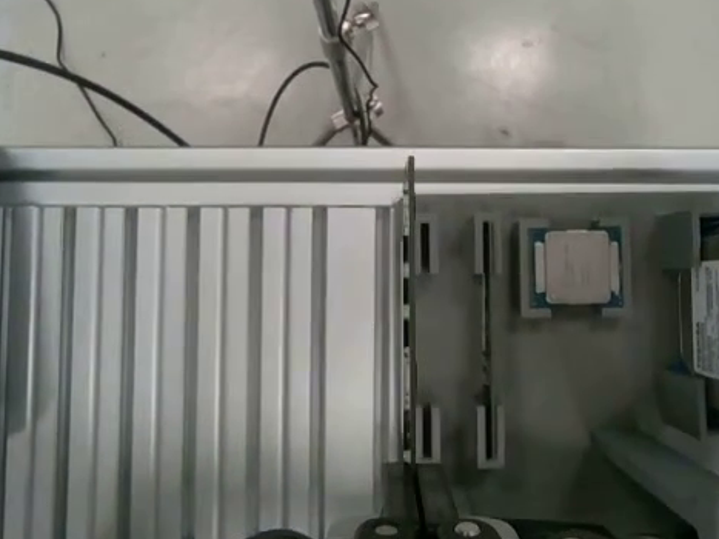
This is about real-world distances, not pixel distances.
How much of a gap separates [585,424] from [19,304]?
0.360 m

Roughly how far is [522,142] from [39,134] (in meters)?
1.011

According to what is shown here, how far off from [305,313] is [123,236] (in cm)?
12.6

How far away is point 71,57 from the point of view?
1.268 metres

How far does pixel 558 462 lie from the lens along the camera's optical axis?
36.3cm

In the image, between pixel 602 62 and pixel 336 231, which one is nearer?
pixel 336 231

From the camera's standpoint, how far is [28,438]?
381 mm

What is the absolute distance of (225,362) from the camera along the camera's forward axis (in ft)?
1.251

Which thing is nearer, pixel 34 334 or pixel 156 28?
pixel 34 334

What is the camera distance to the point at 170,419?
379mm

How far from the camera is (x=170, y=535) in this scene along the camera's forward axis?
37.6cm

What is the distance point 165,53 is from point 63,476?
107.9cm

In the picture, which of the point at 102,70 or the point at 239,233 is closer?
the point at 239,233

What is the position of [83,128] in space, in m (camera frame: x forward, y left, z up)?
(1.265, 0.579, 0.296)

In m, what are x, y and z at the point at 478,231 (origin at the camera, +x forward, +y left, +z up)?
(0.345, -0.068, 0.022)

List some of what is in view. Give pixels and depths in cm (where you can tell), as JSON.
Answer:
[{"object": "loose CPU", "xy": [576, 264], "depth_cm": 35.1}, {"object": "grey tray", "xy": [551, 387], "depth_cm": 36.4}, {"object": "ram", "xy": [410, 325]}]

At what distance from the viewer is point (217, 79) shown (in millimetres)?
1254

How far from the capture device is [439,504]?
123 millimetres
